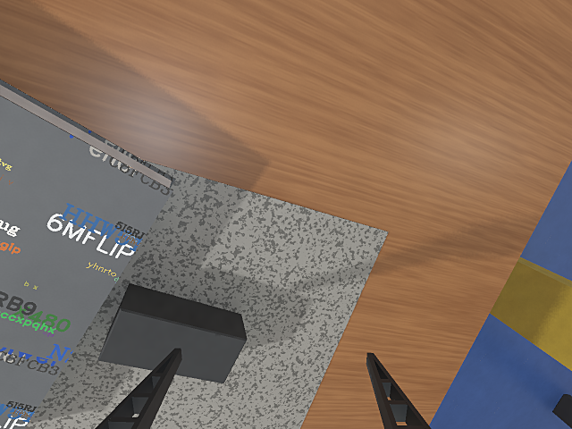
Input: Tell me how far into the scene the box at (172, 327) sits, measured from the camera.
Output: 17.5 centimeters
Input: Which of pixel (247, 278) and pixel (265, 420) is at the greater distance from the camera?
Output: pixel (265, 420)
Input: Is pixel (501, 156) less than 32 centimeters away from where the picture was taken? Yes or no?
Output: yes
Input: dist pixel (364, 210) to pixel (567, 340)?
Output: 126.6 centimeters
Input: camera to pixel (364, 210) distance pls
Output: 21.7 centimeters
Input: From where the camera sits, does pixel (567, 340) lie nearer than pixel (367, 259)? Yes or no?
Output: no
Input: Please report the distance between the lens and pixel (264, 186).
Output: 19.3 centimeters
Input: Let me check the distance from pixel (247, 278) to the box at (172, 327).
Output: 5.3 centimeters
